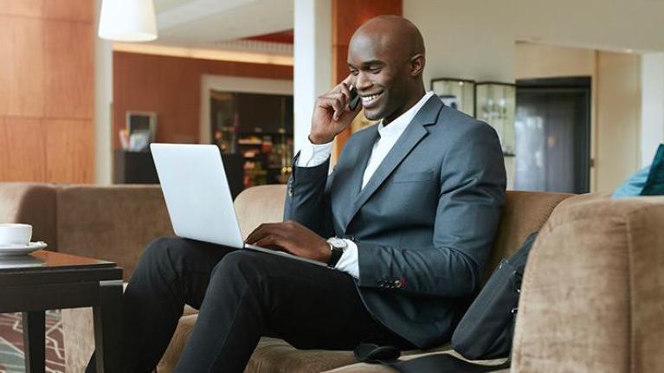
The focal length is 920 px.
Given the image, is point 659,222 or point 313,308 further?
point 313,308

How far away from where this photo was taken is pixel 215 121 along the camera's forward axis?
51.0 feet

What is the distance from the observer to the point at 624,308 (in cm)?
132

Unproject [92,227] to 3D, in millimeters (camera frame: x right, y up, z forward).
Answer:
(-1173, -199, 4492)

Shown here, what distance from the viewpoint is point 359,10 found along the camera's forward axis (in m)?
8.32

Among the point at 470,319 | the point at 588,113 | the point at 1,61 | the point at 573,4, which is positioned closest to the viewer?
the point at 470,319

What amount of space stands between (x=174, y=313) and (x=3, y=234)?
18.9 inches

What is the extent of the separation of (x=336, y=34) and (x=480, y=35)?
1.75m

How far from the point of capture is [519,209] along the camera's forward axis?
227cm

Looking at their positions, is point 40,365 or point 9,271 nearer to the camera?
point 9,271

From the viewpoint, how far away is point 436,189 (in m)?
2.26

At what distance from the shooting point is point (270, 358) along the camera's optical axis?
2.21 m

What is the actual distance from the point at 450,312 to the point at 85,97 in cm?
549

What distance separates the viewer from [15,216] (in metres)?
4.32

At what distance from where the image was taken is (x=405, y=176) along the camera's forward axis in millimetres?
2303

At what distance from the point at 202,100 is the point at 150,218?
1099 cm

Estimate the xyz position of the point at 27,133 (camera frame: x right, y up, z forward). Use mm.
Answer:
(-2324, 403, 7004)

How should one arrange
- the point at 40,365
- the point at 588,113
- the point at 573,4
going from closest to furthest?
the point at 40,365 < the point at 573,4 < the point at 588,113

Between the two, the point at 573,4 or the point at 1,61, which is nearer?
the point at 1,61

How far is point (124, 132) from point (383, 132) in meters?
11.7

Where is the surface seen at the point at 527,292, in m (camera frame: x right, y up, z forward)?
(0.31, -0.17, 1.45)

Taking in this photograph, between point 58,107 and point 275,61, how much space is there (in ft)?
30.8

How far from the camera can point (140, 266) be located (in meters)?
2.37
